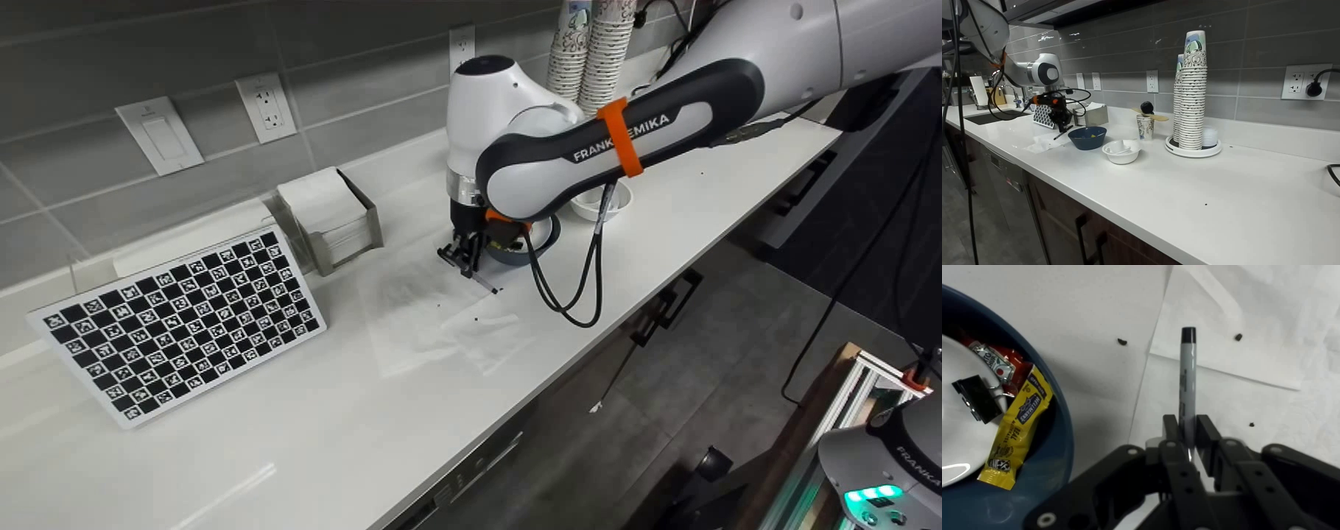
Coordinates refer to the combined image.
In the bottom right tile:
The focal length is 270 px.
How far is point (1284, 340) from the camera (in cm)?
20.9
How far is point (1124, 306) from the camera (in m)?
0.198
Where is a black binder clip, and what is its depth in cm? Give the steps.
Location: (977, 399)
Edge pixels: (973, 376), (999, 415)
Span in the image = √((999 - 973)² + (415 - 376)²) = 47 px
True span ≈ 3.3 cm
Depth = focal length · true span / span in the image = 270 · 3.3 / 47 = 19.0 cm
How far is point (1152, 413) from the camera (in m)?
0.228
